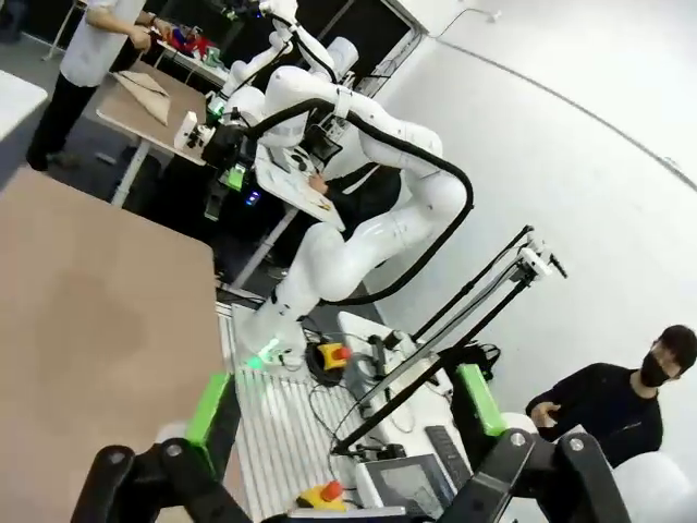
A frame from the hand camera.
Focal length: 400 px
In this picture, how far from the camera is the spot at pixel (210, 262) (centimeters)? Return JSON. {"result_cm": 102.2}
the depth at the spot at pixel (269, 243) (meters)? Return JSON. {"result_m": 2.306}
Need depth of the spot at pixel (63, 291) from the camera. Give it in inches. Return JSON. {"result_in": 24.3}
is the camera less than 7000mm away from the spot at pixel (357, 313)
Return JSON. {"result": true}
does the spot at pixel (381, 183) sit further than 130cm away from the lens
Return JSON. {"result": true}
